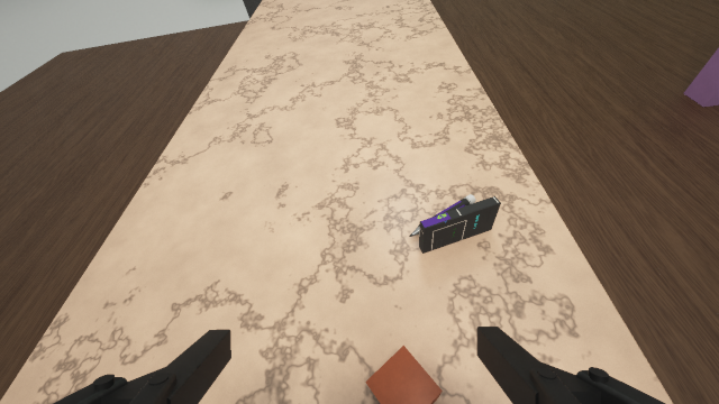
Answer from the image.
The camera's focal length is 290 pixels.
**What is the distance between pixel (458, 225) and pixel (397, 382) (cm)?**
14.0 cm

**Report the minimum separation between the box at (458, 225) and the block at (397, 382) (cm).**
9.5 cm

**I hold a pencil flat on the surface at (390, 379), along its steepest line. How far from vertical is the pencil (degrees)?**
90°

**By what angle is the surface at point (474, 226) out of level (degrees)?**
90°

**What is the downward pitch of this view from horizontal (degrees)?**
49°

